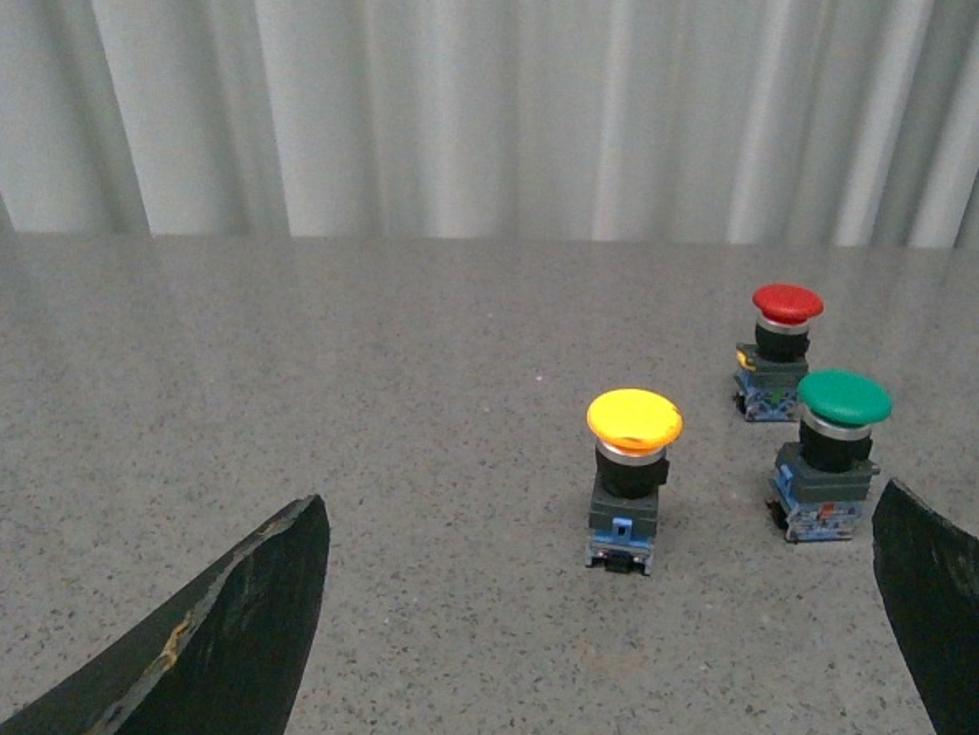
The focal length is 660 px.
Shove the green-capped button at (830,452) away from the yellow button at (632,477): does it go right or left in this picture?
right

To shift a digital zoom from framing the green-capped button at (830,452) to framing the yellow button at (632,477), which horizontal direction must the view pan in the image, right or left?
left

